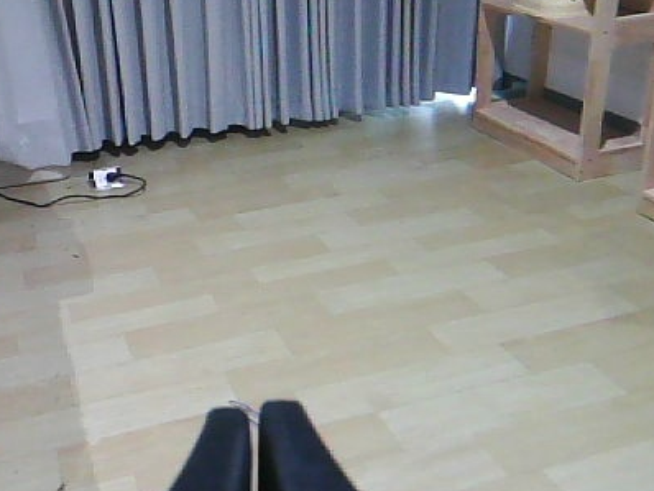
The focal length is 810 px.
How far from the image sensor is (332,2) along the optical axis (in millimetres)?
3094

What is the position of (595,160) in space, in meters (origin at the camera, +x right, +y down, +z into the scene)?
(0.853, -0.273, 2.721)

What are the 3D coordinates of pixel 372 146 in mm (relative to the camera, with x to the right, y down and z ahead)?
(167, -367, 3068)

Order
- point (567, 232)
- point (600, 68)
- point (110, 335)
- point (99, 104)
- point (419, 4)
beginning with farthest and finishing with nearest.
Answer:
1. point (419, 4)
2. point (99, 104)
3. point (600, 68)
4. point (567, 232)
5. point (110, 335)

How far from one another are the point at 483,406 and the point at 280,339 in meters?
0.481

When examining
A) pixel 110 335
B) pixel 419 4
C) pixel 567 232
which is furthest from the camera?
pixel 419 4

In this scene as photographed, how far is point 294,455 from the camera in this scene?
9.9 cm

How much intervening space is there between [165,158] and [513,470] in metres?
1.911

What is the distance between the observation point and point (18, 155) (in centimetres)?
268.4

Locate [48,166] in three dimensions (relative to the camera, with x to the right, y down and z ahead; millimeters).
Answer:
(-971, -276, 2777)

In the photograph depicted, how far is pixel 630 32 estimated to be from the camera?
2.569m

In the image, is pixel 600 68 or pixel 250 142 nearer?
pixel 600 68

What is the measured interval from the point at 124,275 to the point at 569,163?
1.501 metres

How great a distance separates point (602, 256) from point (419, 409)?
2.823 feet

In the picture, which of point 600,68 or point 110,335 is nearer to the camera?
point 110,335

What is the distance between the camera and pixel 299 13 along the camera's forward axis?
10.098 feet

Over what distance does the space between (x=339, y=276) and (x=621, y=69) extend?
1395 mm

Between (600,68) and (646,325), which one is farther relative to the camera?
(600,68)

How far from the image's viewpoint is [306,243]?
7.625ft

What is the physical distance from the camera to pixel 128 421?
5.252ft

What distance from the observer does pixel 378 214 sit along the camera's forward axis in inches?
98.97

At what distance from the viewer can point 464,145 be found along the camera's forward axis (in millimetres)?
3047

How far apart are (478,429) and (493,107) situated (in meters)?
1.863
